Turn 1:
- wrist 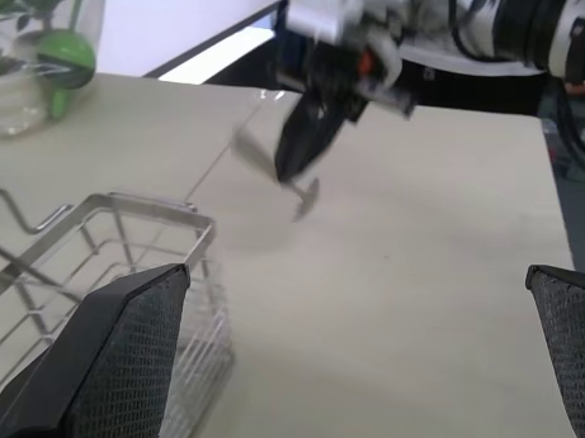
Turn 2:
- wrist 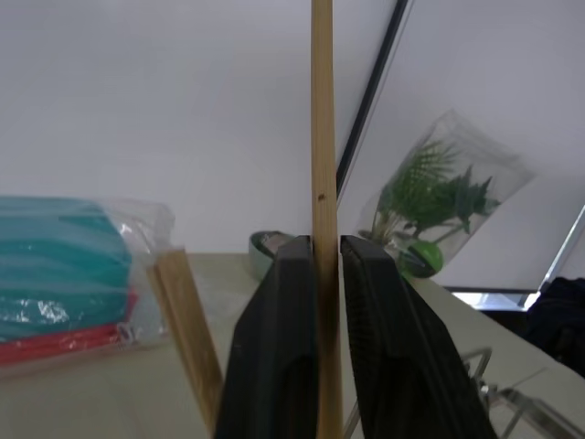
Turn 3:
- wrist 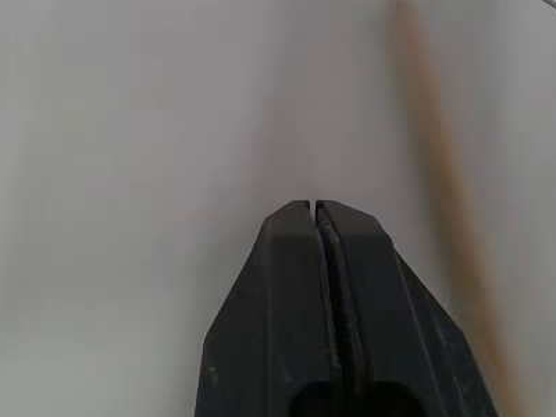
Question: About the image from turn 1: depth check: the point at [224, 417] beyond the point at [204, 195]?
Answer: no

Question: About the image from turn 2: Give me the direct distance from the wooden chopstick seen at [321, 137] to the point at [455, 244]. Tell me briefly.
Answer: ~0.692 m

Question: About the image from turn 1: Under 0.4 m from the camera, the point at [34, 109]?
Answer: no

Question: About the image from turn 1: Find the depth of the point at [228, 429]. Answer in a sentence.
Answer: That's 0.315 m.

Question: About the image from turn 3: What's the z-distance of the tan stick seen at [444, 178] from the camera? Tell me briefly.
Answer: Maybe 0.113 m.

